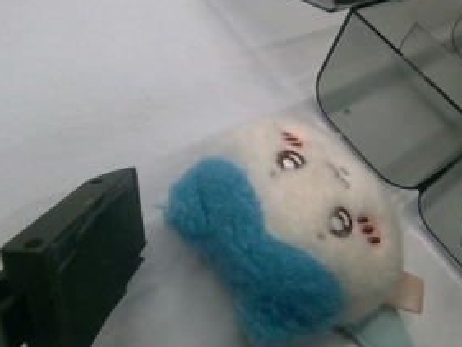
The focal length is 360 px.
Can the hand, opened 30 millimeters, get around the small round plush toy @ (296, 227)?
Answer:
no
